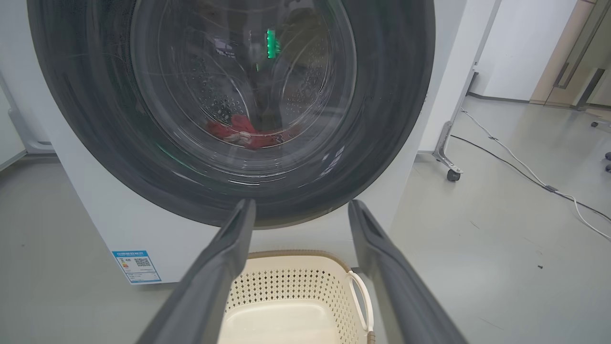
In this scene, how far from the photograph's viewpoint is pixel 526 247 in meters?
0.746

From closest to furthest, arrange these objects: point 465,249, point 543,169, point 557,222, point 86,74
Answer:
point 86,74, point 465,249, point 557,222, point 543,169

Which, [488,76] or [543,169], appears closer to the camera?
[543,169]

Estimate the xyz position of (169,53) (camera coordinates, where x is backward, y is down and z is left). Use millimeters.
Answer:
(-315, -183, 190)

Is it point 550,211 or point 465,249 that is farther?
point 550,211

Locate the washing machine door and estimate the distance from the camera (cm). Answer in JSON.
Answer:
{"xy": [96, 120], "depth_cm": 28.2}

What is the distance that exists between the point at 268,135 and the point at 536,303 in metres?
0.788

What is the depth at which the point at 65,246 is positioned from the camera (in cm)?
60.2

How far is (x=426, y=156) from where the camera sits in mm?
1275

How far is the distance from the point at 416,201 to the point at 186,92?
864 mm

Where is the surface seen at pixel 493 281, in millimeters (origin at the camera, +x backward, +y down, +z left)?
(-624, 267, -517)

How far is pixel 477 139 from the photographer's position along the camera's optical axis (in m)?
1.590

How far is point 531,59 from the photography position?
2474 millimetres

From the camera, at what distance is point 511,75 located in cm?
255.8

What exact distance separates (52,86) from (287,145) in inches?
12.23

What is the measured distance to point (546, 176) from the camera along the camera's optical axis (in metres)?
1.208

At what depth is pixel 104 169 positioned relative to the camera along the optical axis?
0.346 m

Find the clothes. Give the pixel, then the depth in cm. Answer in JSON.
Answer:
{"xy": [241, 134], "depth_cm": 44.5}

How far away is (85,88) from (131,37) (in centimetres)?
8.4
